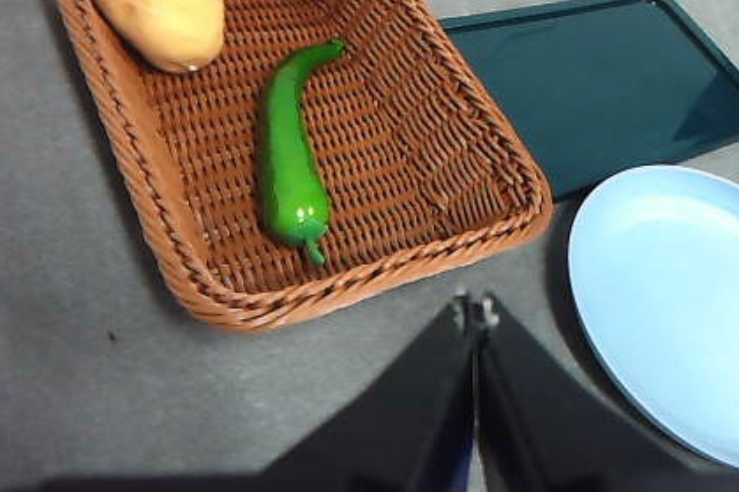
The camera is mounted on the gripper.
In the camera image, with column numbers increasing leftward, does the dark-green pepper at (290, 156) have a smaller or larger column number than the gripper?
Larger.
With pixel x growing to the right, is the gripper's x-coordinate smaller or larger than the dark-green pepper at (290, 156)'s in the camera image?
Larger.
